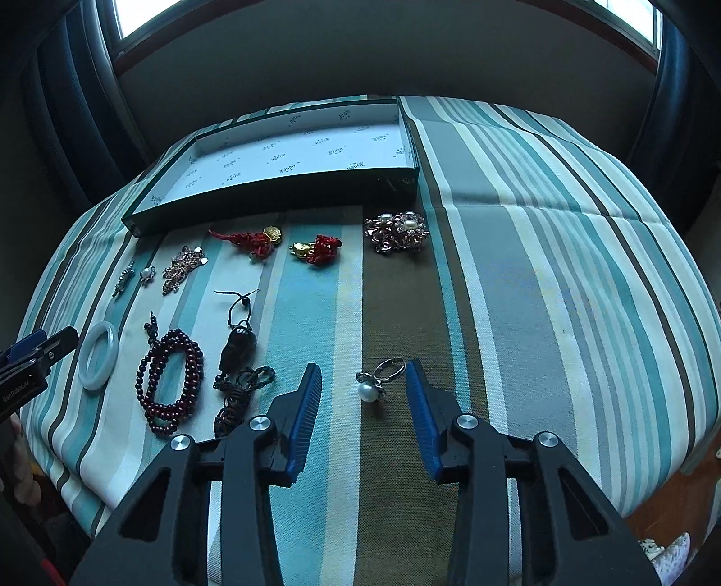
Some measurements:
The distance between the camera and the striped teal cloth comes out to 15.8cm.
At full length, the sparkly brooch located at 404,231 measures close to 4.4cm.
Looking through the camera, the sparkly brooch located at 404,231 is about 18.3cm away.
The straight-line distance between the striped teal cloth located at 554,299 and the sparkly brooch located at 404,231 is 11.7cm.
